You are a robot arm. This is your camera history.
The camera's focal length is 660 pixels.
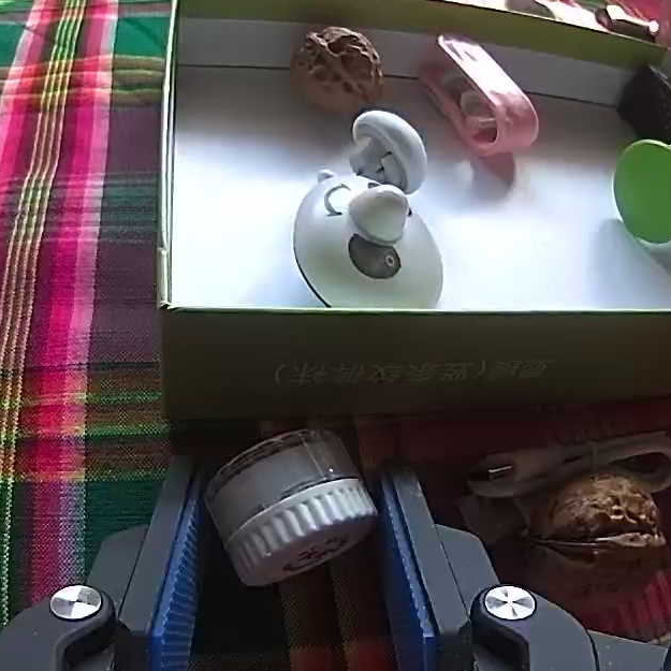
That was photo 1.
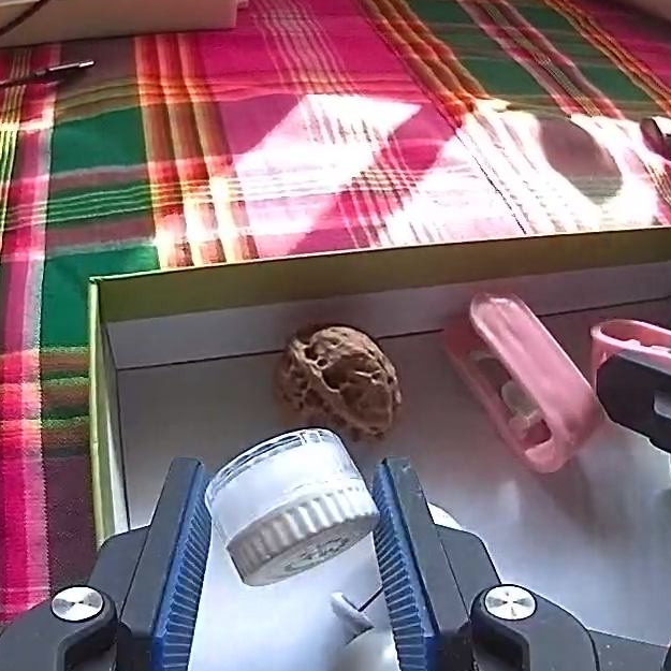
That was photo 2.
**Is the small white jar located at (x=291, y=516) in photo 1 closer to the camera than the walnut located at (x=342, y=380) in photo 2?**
Yes.

